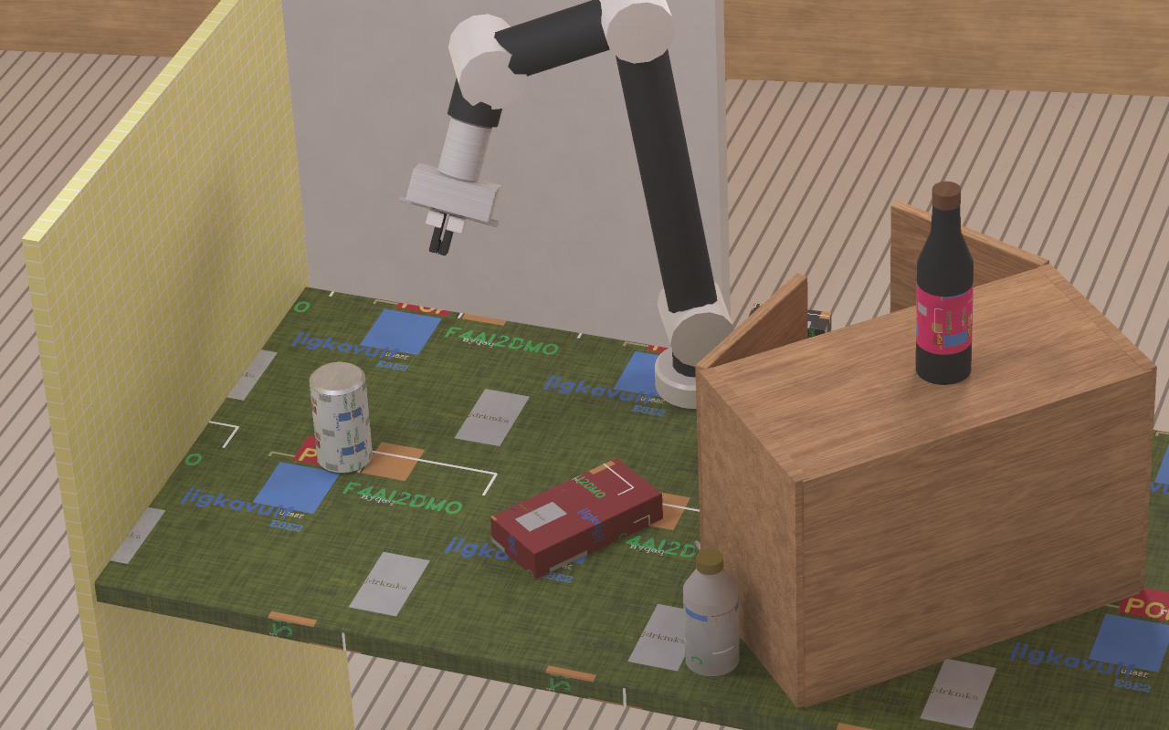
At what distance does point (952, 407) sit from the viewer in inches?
158.01

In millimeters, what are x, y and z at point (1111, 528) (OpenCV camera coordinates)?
(581, 181, 4157)

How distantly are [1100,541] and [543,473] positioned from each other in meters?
0.69

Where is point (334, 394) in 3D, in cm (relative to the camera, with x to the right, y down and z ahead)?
(-29.2, 3.5, 440.4)

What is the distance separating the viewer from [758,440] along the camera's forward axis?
398.0cm

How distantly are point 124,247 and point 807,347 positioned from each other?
78.4cm

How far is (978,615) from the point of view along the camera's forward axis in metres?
4.14

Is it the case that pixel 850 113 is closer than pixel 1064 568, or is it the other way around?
pixel 1064 568

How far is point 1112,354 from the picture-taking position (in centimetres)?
408.0

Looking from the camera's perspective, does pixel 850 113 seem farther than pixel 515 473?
Yes

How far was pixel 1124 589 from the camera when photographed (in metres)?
4.22

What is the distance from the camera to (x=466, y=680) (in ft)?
17.76

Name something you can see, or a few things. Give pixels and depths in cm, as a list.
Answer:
- box [576,517]: 432.6 cm

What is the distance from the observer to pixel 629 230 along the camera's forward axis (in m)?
5.71

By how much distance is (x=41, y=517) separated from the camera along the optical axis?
5.77m

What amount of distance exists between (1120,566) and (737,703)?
461 mm

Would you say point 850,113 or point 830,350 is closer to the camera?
point 830,350

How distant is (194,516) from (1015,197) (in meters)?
2.34
